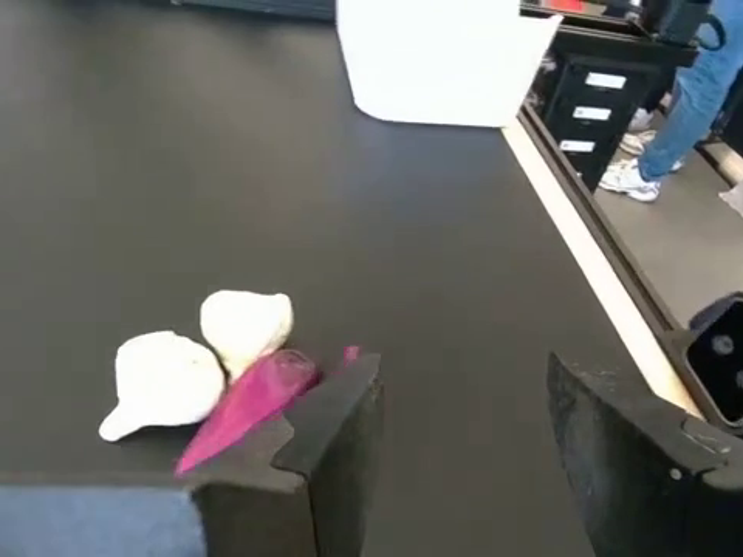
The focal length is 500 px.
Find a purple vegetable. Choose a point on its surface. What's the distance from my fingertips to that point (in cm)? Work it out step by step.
Where the fingertips would meet: at (468, 372), depth ≈ 11.0 cm
Purple vegetable: at (246, 406), depth ≈ 16.7 cm
Forward = object depth - fingertip depth = 16.7 - 11.0 = 5.7 cm
Right of the fingertips ≈ -6.9 cm
Down from the fingertips ≈ 2.1 cm
Total distance = sqrt(forward^2 + right^2 + down^2) = sqrt(5.7^2 + (-6.9)^2 + 2.1^2) = 9.2 cm
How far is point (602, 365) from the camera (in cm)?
23.9
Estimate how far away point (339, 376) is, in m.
0.091
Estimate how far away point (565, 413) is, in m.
0.095
